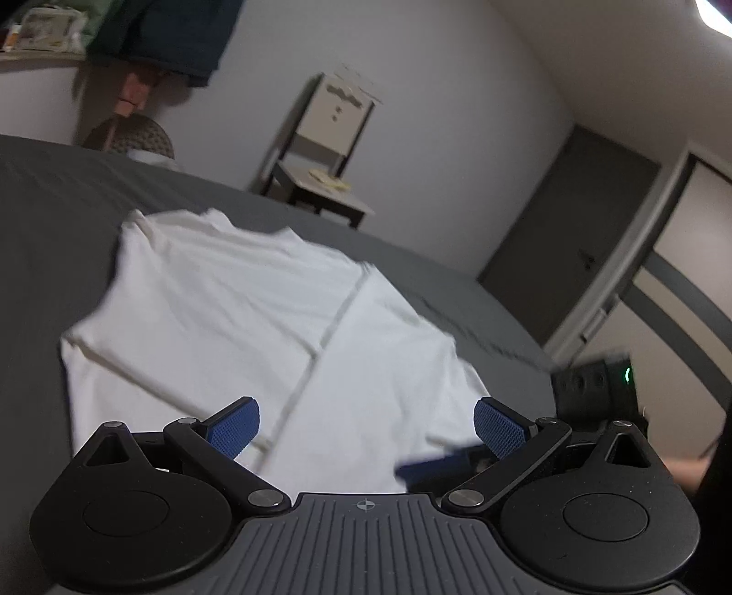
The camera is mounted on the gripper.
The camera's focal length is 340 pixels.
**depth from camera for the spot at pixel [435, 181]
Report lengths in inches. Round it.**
Roughly 79 in.

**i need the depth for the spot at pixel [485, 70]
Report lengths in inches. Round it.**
Close to 64 in.

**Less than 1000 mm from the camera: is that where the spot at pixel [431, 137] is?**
no

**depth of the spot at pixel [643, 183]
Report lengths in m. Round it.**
The camera is 1.79 m from the spot at pixel [643, 183].

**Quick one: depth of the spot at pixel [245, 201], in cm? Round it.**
The camera is 52 cm from the spot at pixel [245, 201].

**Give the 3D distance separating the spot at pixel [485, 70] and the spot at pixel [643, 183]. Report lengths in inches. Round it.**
Somewhere around 56 in.

